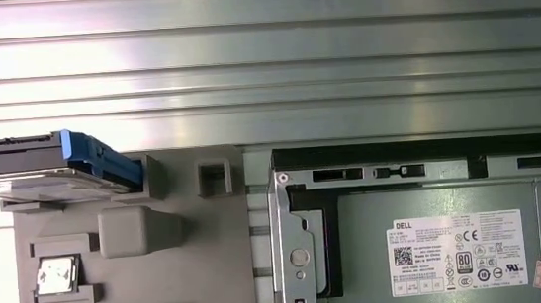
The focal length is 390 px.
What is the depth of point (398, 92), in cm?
38.3
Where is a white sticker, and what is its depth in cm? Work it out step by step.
Location: (447, 254)
Opposite edges: (388, 259), (523, 247)
Span in pixels = sqrt((523 - 388)**2 + (259 - 247)**2) = 136 px
True span ~ 7.7 cm
Depth = focal length * true span / span in pixels = 390 * 7.7 / 136 = 22.1 cm
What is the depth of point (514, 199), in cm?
21.8
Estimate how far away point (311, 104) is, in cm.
38.0
